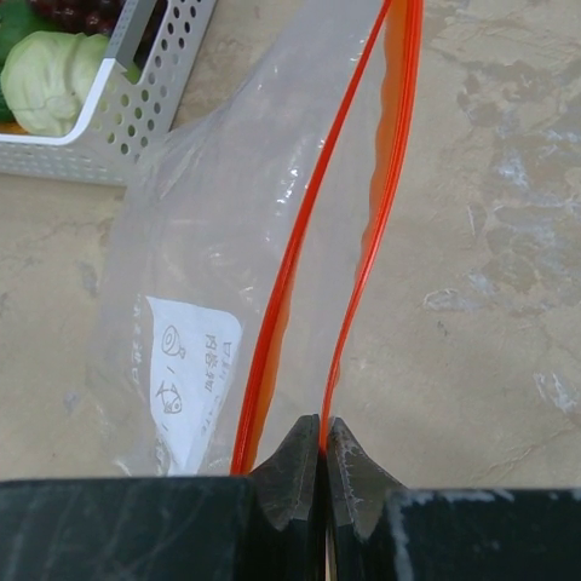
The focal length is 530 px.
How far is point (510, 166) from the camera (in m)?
0.32
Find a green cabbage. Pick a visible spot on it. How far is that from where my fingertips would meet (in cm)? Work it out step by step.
Where the fingertips would meet: pixel (321, 426), depth ~ 14.6 cm
Green cabbage: pixel (51, 67), depth ~ 35.0 cm
Ahead = object depth - fingertip depth = 35.0 - 14.6 = 20.4 cm
Right of the fingertips ~ -18.5 cm
Down from the fingertips ~ -19.1 cm
Straight-line distance = sqrt(ahead**2 + right**2 + down**2) = sqrt(20.4**2 + (-18.5)**2 + (-19.1)**2) = 33.5 cm
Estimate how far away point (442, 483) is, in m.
0.28
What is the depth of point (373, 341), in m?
0.32
